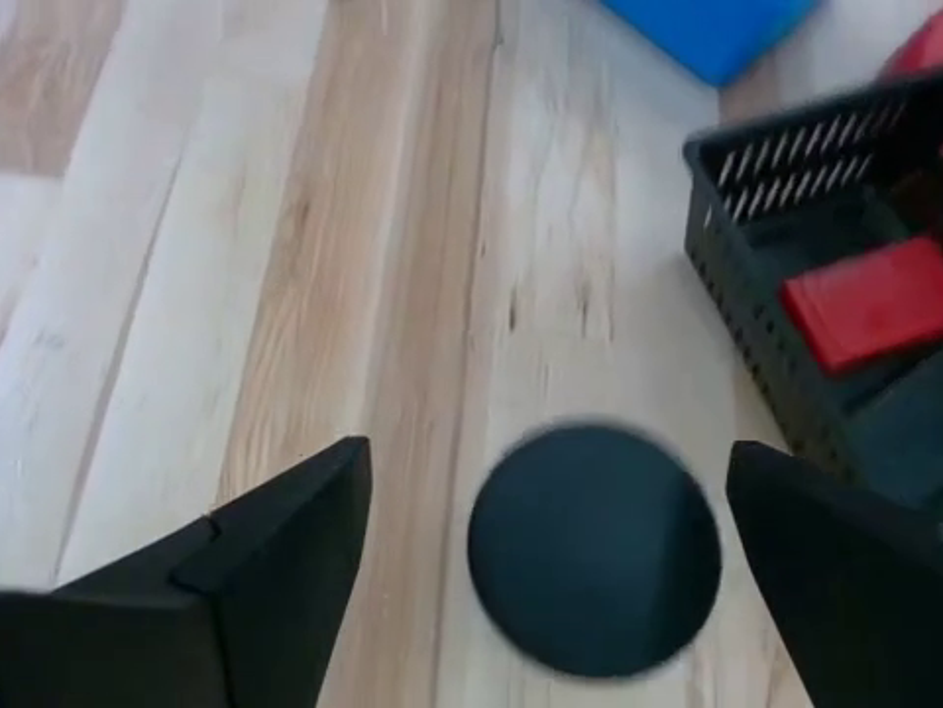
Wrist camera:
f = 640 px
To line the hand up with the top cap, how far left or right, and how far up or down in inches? The in-plane displacement between the gripper axis and the top cap amounts to 0.3 inches right and 0.6 inches down.
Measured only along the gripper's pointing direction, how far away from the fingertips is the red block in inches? The axial distance from the jaws to the red block is 4.8 inches.
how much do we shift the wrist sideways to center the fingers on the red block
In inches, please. The off-center distance of the red block from the gripper centerline is 5.0 inches right.
